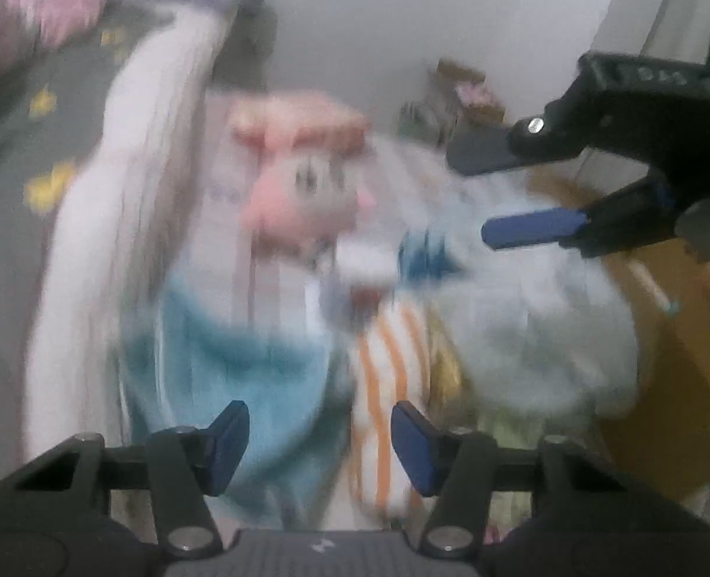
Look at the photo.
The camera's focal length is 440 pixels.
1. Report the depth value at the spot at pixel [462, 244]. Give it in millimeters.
Depth: 359 mm.
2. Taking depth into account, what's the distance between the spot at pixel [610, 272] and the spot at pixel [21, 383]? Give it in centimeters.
About 45.2 cm, straight-line.
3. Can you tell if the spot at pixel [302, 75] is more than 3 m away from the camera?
no
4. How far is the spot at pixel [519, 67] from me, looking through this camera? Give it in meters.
Estimated at 1.753 m.
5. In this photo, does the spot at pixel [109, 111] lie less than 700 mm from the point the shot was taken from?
yes
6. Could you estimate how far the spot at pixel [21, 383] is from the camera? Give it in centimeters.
That's 14.5 cm.
